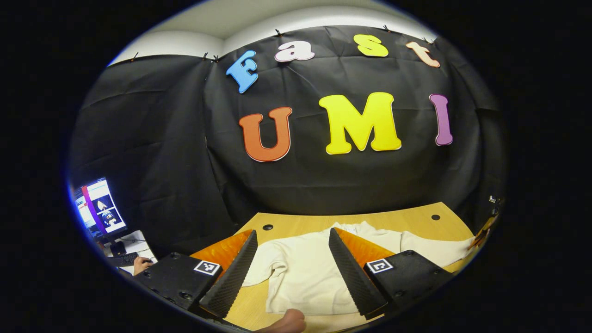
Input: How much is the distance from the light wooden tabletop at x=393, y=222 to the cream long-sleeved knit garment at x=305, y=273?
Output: I'd say 45.1 cm.
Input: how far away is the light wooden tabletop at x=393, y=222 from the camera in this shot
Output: Looks like 51.6 cm.
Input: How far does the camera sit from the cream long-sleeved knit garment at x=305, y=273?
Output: It's roughly 34.4 cm from the lens.
